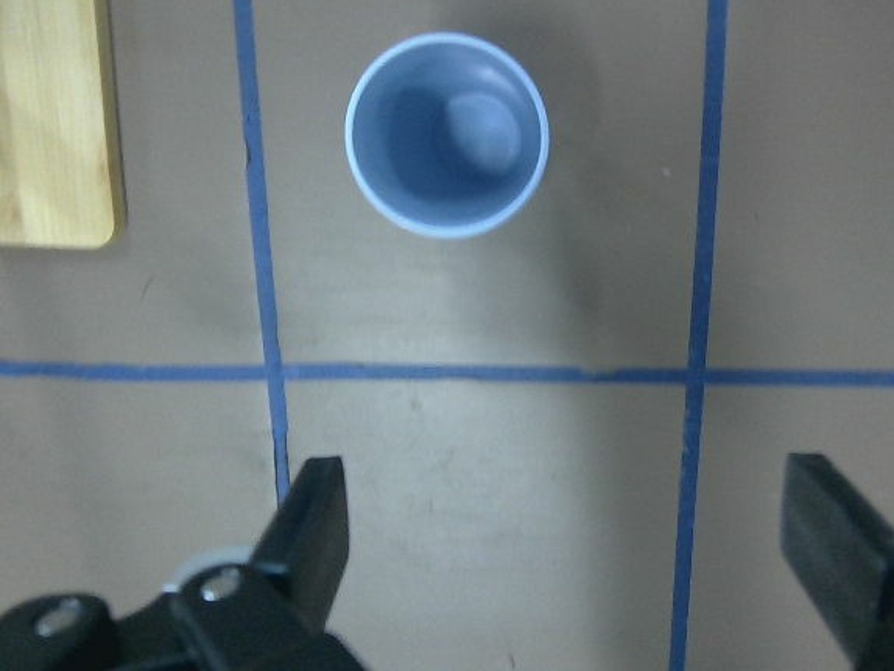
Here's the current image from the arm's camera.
<question>Before approaching the cup, how far must I move horizontally and vertically to be lined up?
[a] left by 0.050 meters and up by 0.075 meters [b] right by 0.050 meters and up by 0.075 meters [c] right by 0.050 meters and down by 0.075 meters [d] left by 0.050 meters and down by 0.075 meters</question>
<answer>[a]</answer>
<question>how far till the fingertips are even with the cup
[a] 0.639 meters [b] 0.392 meters [c] 0.240 meters</question>
<answer>[c]</answer>
